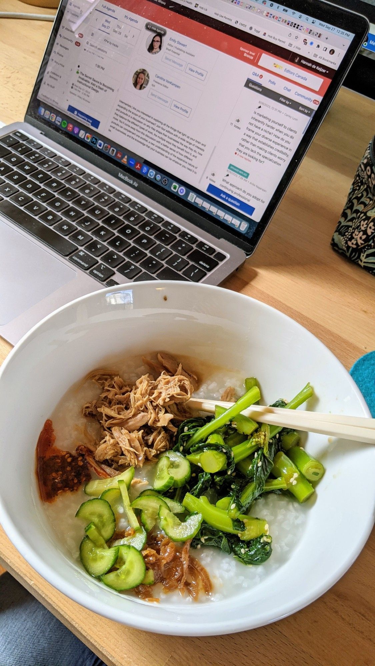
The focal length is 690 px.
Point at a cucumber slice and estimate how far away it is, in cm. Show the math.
Pixel: (109, 483)
Edge pixels: (85, 491), (133, 473)
Span in the image = sqrt((133 - 85)^2 + (491 - 473)^2) = 51 px
Real span: about 3.1 cm
Distance = focal length * real span / span in the image = 690 * 3.1 / 51 = 41.9 cm
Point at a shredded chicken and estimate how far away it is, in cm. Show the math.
Pixel: (137, 413)
Edge pixels: (89, 464), (181, 364)
Span in the image = sqrt((181 - 89)^2 + (464 - 364)^2) = 136 px
Real span: about 8.8 cm
Distance = focal length * real span / span in the image = 690 * 8.8 / 136 = 44.6 cm
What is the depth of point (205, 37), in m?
0.54
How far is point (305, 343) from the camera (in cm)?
43.1
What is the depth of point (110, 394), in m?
0.45
